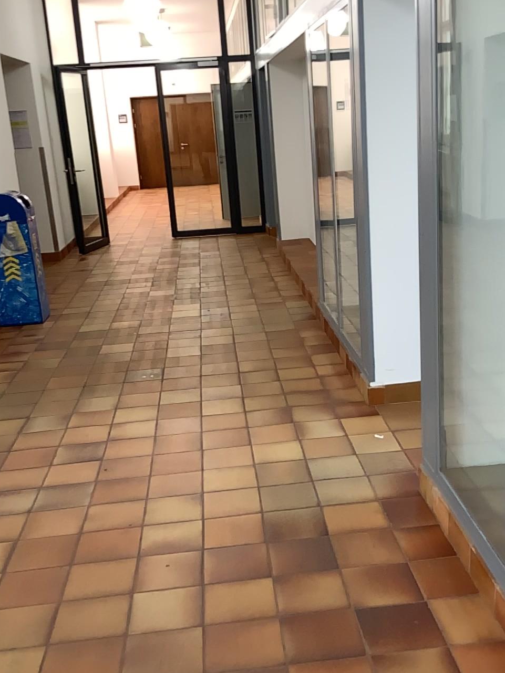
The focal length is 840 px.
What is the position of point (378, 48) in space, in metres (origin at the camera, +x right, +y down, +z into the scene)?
(0.62, -1.43, 4.17)

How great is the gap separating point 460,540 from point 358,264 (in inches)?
81.4

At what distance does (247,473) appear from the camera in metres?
3.86

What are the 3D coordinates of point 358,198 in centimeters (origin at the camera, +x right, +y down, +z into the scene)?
(56, -74, 444)

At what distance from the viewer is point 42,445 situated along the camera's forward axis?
4.35 meters

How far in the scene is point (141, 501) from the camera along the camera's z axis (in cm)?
366

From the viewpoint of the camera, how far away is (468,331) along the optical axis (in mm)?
3340

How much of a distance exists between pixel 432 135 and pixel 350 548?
5.11 feet

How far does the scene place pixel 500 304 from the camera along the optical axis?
328 cm

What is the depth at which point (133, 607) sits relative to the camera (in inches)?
112

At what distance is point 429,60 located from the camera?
2956 mm

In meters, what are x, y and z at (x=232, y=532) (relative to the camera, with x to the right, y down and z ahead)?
(-0.08, 0.78, 3.32)

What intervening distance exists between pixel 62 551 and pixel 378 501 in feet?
4.24

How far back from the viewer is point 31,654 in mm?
2635

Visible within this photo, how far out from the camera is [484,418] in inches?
135
